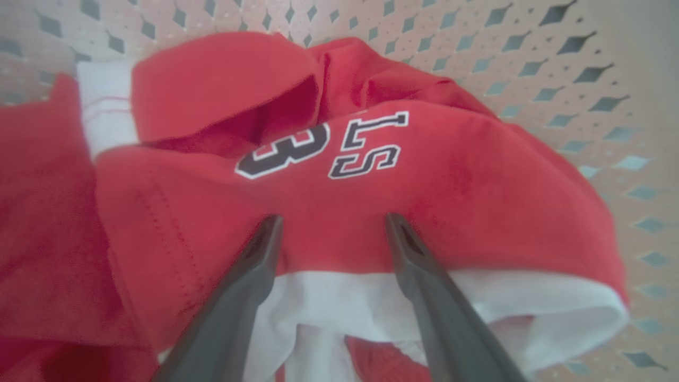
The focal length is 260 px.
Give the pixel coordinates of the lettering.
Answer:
(323, 146)

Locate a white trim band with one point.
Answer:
[530, 296]

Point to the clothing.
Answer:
(477, 186)

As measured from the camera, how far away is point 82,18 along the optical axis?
0.281ft

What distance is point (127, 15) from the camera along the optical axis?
0.094m

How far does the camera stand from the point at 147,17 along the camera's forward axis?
9.9cm

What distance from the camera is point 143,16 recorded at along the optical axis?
0.098 m

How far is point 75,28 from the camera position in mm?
86

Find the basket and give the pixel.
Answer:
[530, 64]

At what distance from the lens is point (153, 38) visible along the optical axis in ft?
0.355
